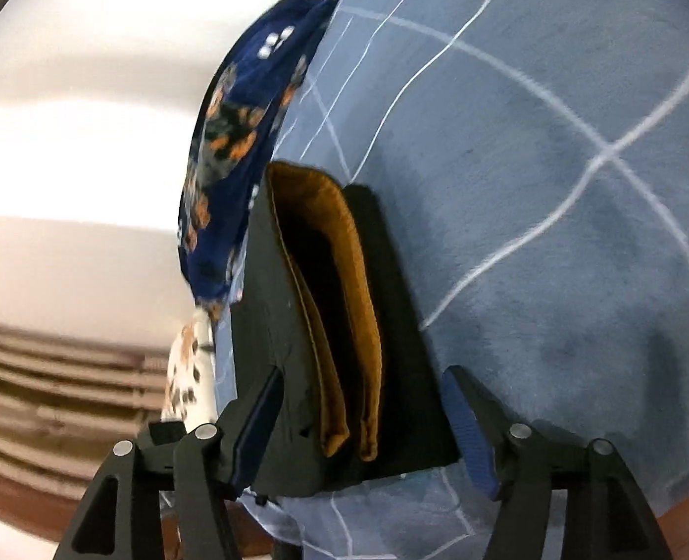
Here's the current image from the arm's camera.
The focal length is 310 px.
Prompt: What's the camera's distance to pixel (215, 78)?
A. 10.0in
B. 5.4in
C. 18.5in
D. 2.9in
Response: C.

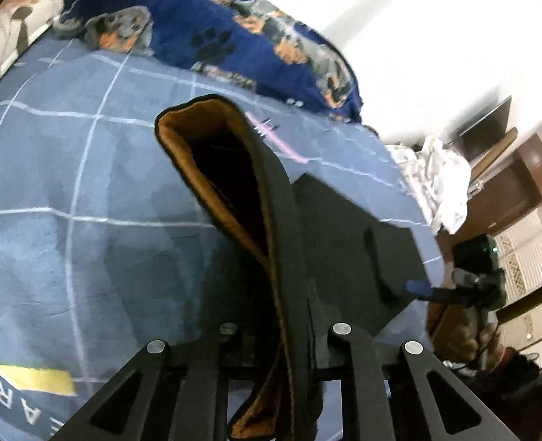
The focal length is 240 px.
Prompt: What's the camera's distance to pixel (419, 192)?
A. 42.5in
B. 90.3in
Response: A.

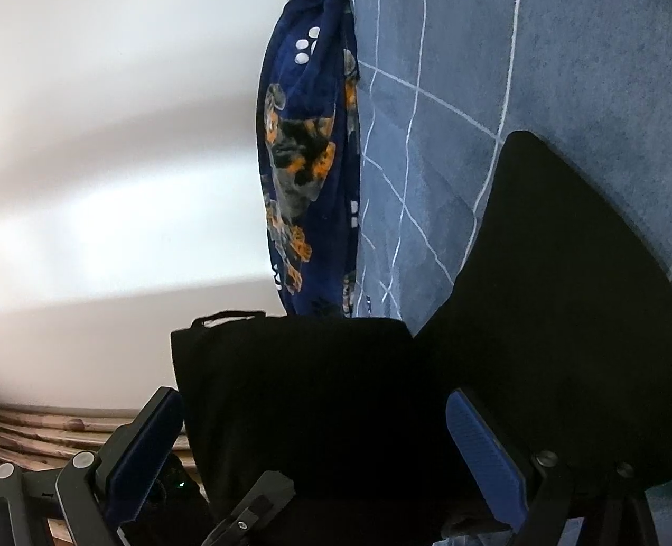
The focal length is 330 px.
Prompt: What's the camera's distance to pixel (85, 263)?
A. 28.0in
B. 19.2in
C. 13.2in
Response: A.

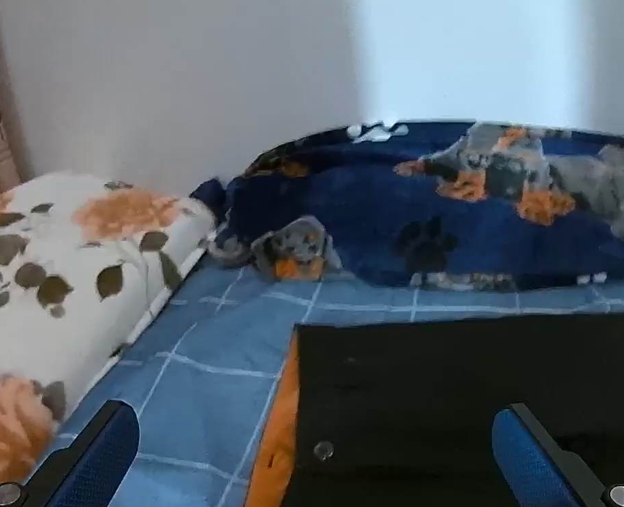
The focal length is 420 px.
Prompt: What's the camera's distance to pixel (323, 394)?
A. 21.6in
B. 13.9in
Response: B.

